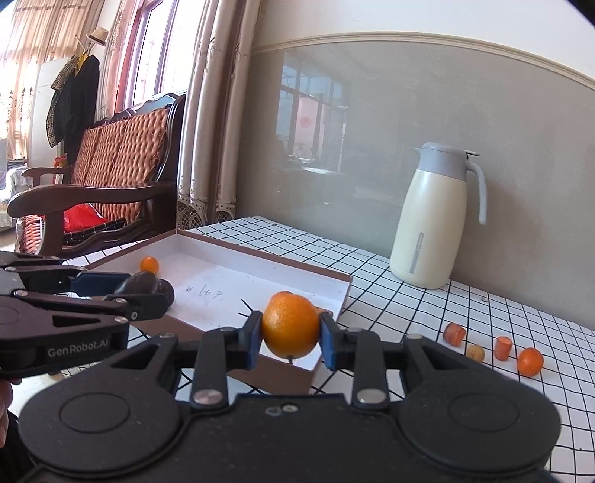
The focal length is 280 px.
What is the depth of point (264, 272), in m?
0.446
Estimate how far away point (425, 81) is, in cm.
49.7
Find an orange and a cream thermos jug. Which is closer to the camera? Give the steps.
Orange: at (290, 327), depth ≈ 12.5 cm
Cream thermos jug: at (432, 215), depth ≈ 45.0 cm
Depths: 12.5 < 45.0
Answer: orange
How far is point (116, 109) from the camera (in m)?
1.537
